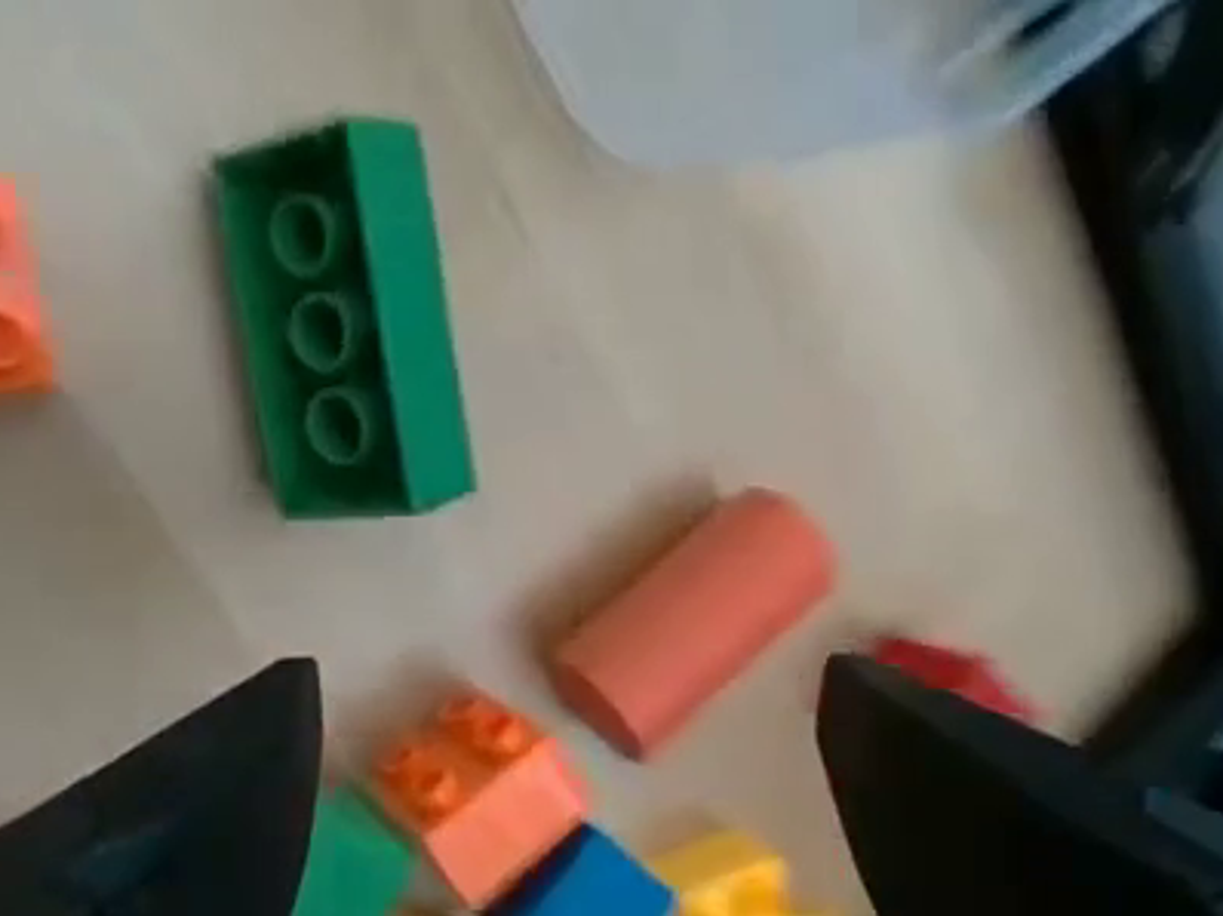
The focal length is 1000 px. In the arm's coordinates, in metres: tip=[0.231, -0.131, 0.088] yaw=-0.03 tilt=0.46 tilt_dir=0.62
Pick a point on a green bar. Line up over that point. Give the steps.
Green bar: at (336, 318)
Going straight down, the gripper lands at: (344, 603)
Offset right in the picture: about -0.007 m
Offset up in the picture: about 0.053 m
Picture right, in the arm's axes = (cos(yaw), sin(yaw)) = (cos(-0.03), sin(-0.03)) = (1.000, -0.030)
Picture up, in the arm's axes = (-sin(yaw), cos(yaw)) = (0.030, 1.000)
Move = offset right * picture right + offset up * picture up = -0.007 * (1.000, -0.030) + 0.053 * (0.030, 1.000) = (-0.005, 0.053) m
New position = tip + move = (0.231, -0.131) + (-0.005, 0.053) = (0.226, -0.078) m
Length of the move = sqrt((-0.005)^2 + 0.053^2) = 0.053 m
Lined up before the move (within 0.02 m)? 0.053 >= 0.02, so no
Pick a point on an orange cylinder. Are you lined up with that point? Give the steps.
Orange cylinder: at (696, 625)
Going straight down, the gripper lands at: (344, 603)
Offset right in the picture: about 0.070 m
Offset up in the picture: about -0.005 m
Picture right, in the arm's axes = (cos(yaw), sin(yaw)) = (cos(-0.03), sin(-0.03)) = (1.000, -0.030)
Picture up, in the arm's axes = (-sin(yaw), cos(yaw)) = (0.030, 1.000)
Move = offset right * picture right + offset up * picture up = 0.070 * (1.000, -0.030) + (-0.005) * (0.030, 1.000) = (0.070, -0.007) m
New position = tip + move = (0.231, -0.131) + (0.070, -0.007) = (0.301, -0.138) m
Length of the move = sqrt(0.070^2 + (-0.007)^2) = 0.070 m
Lined up (within 0.02 m)? 0.070 >= 0.02, so no
